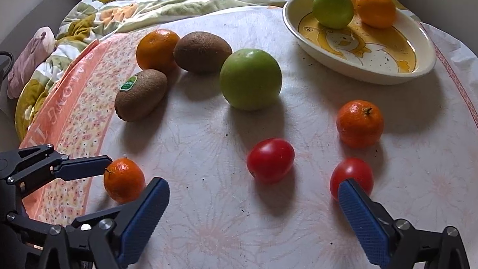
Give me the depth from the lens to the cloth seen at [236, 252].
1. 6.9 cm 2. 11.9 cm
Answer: 2. 11.9 cm
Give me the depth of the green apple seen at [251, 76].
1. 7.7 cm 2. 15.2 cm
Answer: 2. 15.2 cm
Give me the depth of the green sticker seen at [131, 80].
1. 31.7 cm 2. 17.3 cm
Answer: 2. 17.3 cm
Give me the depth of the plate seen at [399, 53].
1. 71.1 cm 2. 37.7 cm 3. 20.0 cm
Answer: 3. 20.0 cm
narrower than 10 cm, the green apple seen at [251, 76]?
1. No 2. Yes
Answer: 2. Yes
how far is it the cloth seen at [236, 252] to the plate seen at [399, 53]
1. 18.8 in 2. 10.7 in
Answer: 2. 10.7 in
